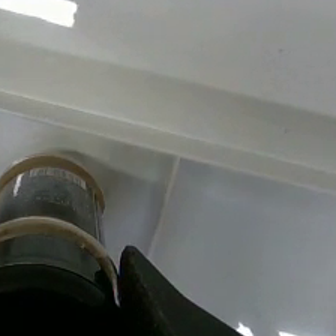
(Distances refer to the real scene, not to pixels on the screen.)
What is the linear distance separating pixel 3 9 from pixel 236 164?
0.10 meters

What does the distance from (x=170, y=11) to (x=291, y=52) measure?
1.80 inches

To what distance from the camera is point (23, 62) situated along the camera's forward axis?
21.2 cm

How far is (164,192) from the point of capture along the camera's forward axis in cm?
22.7

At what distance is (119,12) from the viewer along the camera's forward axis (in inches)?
8.34

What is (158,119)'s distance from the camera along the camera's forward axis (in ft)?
0.72

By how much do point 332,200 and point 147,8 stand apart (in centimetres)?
9.9

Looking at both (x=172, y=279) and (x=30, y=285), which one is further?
(x=172, y=279)

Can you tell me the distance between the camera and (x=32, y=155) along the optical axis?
0.21m

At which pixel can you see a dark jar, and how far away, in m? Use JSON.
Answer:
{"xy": [38, 255], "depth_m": 0.112}

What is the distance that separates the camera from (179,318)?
97 millimetres

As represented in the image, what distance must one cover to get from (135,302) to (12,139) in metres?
0.12

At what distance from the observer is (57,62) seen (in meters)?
0.21

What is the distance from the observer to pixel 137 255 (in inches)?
5.32

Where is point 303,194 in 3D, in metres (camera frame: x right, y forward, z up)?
(0.049, 0.232, -0.010)

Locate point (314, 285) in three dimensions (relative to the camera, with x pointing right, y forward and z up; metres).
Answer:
(0.055, 0.240, -0.046)

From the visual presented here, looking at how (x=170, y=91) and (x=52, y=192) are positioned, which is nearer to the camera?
(x=52, y=192)
